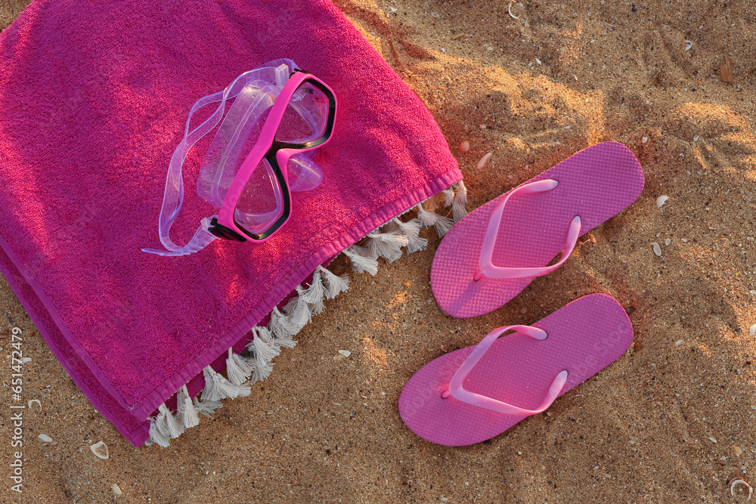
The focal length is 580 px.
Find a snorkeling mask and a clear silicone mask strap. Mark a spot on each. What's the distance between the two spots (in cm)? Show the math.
Snorkeling mask: pixel (266, 160), depth ≈ 52.5 cm
Clear silicone mask strap: pixel (192, 137), depth ≈ 56.1 cm
Difference across the image ≈ 8.4 cm
Depth difference = 56.1 - 52.5 = 3.6 cm
Distance = √(difference across the image² + depth difference²) = √(8.4² + 3.6²) = 9.1 cm
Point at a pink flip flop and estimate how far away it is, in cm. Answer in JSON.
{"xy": [512, 373], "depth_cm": 60.5}
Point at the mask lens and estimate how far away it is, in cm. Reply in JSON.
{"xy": [259, 200], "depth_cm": 55.1}
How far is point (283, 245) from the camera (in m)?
0.549
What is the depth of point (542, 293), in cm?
61.4
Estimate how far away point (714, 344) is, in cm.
57.5
